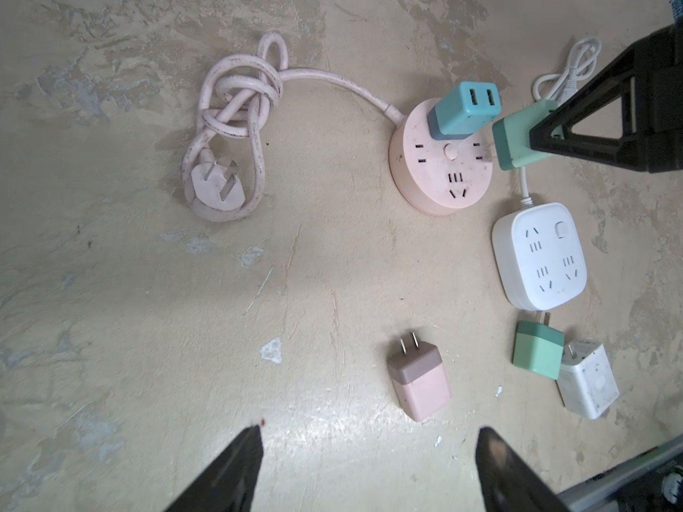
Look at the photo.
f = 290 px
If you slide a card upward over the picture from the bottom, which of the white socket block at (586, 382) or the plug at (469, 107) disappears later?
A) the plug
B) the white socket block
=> A
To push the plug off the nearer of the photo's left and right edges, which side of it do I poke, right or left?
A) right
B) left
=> B
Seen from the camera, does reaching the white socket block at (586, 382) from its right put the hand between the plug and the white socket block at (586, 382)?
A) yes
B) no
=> B
